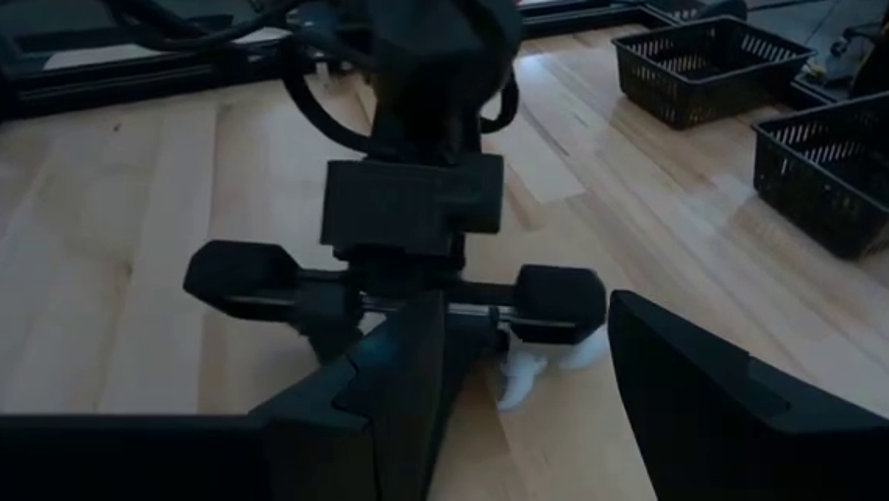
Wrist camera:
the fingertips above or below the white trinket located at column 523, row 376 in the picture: above
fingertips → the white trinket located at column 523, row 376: 0.166 m
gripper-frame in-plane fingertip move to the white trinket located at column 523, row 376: 0.013 m to the right, 0.112 m down
